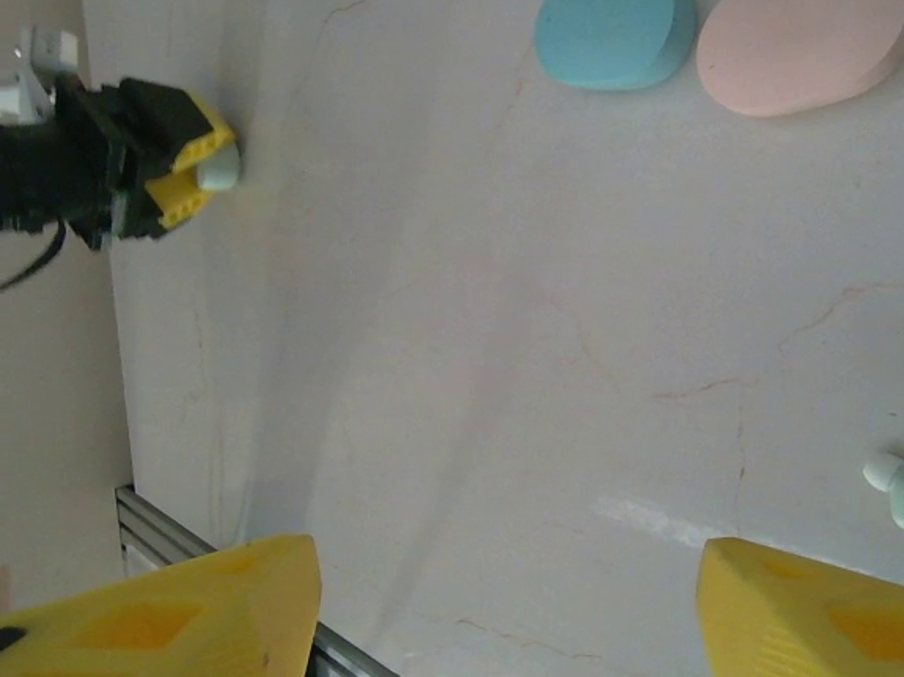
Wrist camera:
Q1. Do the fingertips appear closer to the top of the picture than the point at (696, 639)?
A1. yes

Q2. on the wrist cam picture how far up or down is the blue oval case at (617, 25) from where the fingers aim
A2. up 3.0 inches

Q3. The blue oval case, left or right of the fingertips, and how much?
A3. right 1.5 inches

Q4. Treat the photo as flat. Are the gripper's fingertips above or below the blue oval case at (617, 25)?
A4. below

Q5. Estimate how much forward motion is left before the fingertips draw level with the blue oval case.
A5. 6.9 inches

